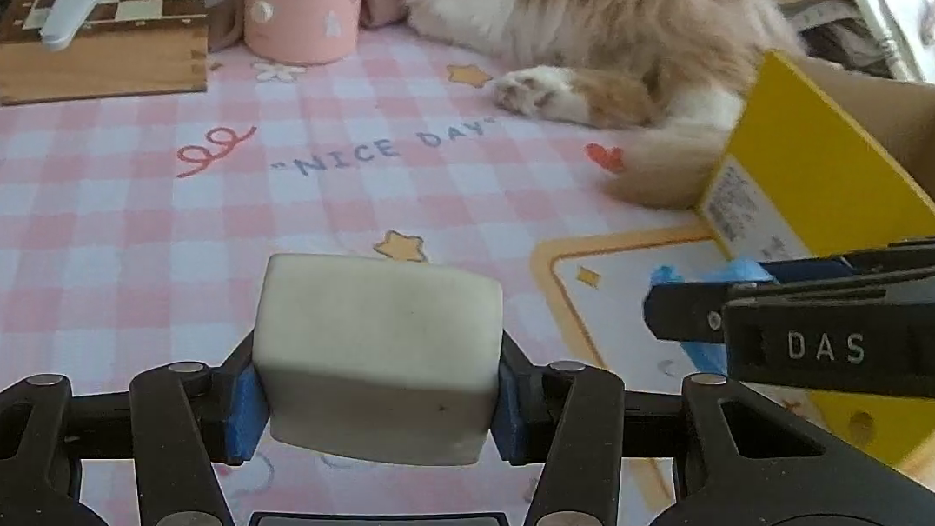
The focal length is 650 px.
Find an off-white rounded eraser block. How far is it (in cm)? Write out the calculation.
Location: (379, 354)
Opposite edges: (252, 349), (498, 370)
Apparent span = √((498 - 252)² + (370 - 349)²) = 247 px
Physical span ≈ 4.6 cm
Depth = focal length × physical span / apparent span = 650 × 4.6 / 247 = 12.1 cm
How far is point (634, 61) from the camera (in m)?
0.448
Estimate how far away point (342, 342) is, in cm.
12.0
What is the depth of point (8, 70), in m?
0.360
